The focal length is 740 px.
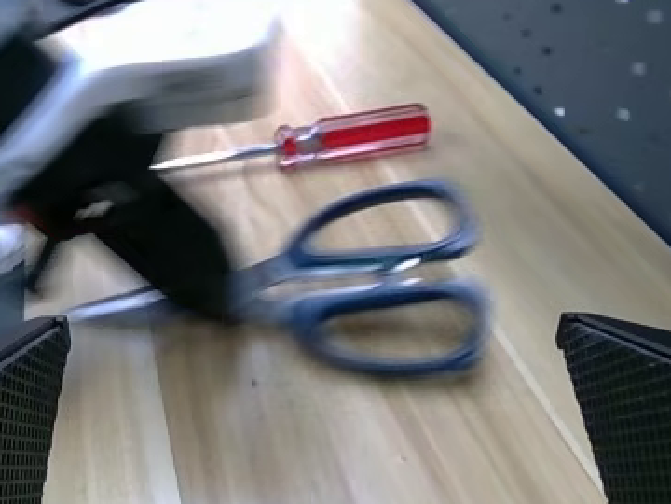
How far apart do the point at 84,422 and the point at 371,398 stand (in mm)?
110

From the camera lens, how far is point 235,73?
22.7cm

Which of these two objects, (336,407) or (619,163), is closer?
(336,407)

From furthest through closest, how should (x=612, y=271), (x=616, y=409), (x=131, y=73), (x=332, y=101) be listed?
1. (x=332, y=101)
2. (x=612, y=271)
3. (x=131, y=73)
4. (x=616, y=409)

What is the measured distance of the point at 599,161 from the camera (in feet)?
1.32

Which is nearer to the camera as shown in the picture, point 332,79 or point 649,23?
point 649,23

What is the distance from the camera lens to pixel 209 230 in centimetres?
28.8

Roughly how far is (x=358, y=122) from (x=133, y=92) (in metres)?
0.20

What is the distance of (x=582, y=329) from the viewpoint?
10.4 centimetres

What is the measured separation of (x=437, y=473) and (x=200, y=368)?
99mm

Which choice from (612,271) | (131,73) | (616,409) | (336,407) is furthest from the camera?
(612,271)

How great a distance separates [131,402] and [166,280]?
5.0 cm

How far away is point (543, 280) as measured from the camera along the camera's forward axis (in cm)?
33.5

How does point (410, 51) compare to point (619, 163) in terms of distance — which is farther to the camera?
point (410, 51)

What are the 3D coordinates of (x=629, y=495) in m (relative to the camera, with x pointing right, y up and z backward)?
(0.035, -0.029, -0.092)

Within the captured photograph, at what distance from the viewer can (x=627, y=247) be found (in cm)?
35.5

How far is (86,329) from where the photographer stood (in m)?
0.30

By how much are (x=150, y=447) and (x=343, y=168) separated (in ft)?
0.64

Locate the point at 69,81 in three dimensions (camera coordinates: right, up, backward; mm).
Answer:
(-82, 53, -221)

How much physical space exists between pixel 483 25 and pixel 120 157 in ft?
1.07

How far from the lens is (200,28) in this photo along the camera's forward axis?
231 mm

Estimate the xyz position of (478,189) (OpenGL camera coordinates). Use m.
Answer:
(0.071, 0.031, -0.386)

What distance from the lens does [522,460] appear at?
26.5 cm
